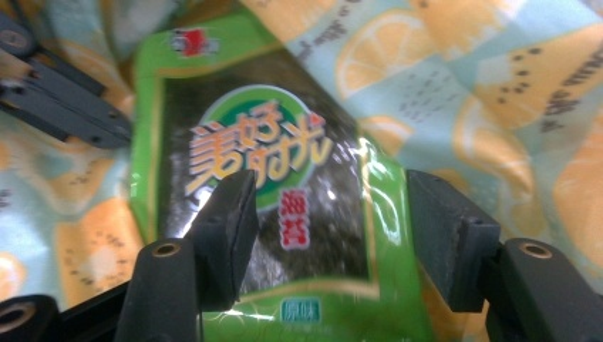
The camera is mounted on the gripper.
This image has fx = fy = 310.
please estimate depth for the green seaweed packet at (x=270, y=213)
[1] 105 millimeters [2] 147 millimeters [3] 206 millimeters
[1]
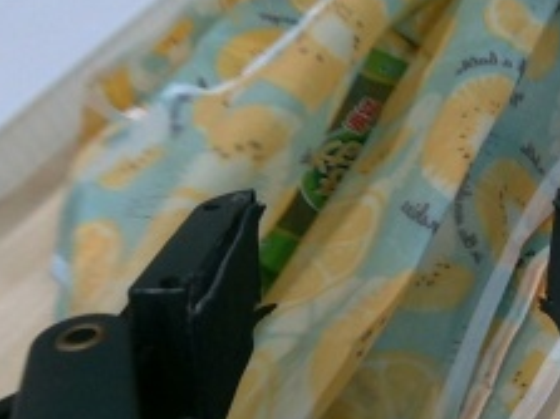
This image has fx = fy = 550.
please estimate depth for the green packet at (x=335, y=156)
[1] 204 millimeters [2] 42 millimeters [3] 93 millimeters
[1]
